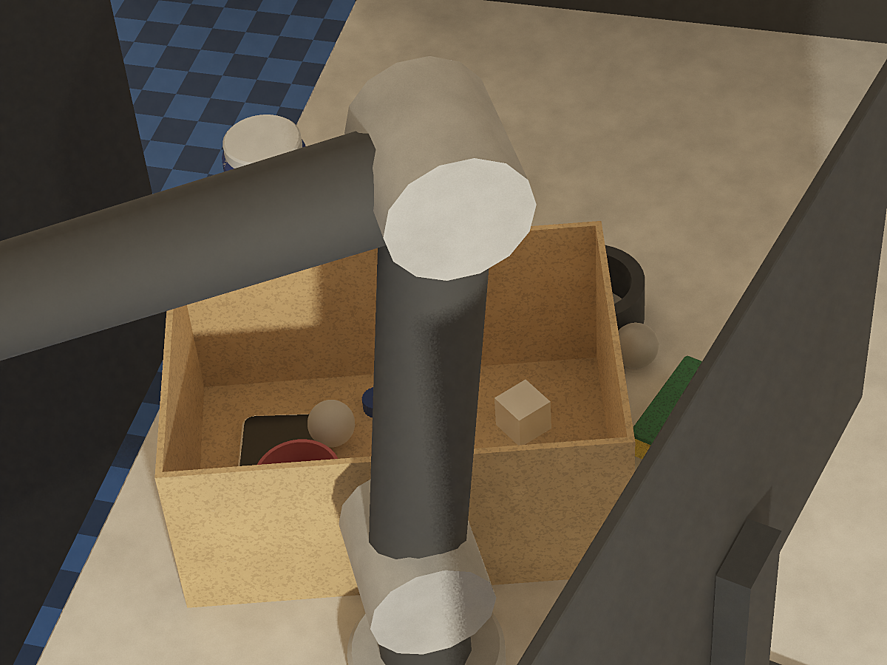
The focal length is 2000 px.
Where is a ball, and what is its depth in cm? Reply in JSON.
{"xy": [638, 345], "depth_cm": 183.7}
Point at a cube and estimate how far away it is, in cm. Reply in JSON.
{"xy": [522, 413], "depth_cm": 178.4}
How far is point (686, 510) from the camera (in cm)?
122.3
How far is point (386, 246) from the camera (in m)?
1.234
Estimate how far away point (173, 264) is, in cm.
126.6
